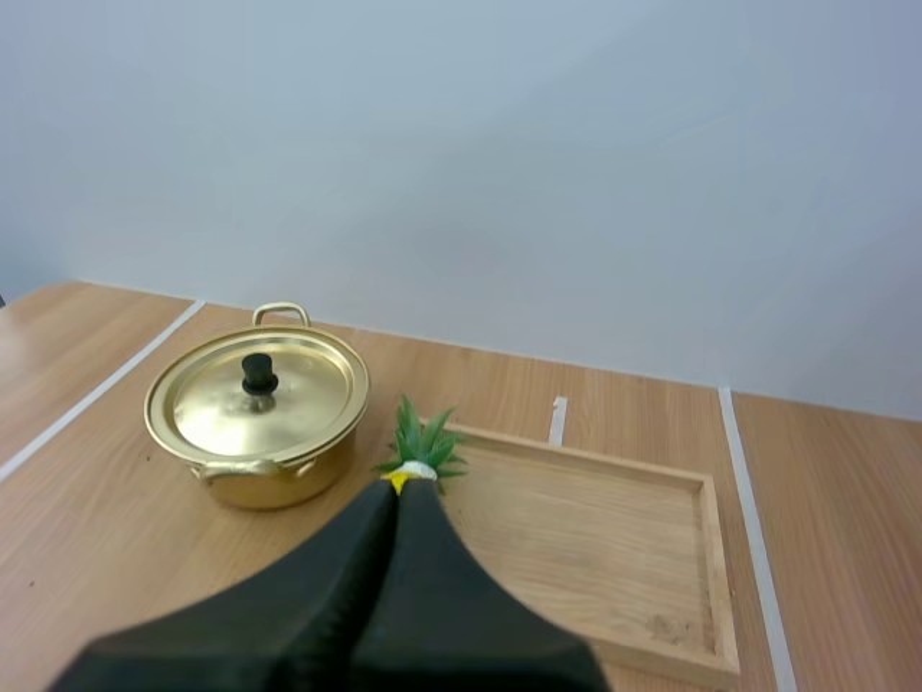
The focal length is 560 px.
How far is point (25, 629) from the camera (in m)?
0.36
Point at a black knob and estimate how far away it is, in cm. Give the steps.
Location: (261, 381)
Edges: (260, 353), (260, 394)
Apparent size = 394 - 353 = 41 px
True size: about 3.2 cm
Distance from the camera = focal length * true size / apparent size = 560 * 3.2 / 41 = 43.7 cm
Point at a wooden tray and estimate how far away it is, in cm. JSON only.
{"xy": [607, 544], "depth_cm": 41.7}
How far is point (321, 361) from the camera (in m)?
0.49
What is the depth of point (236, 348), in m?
0.49
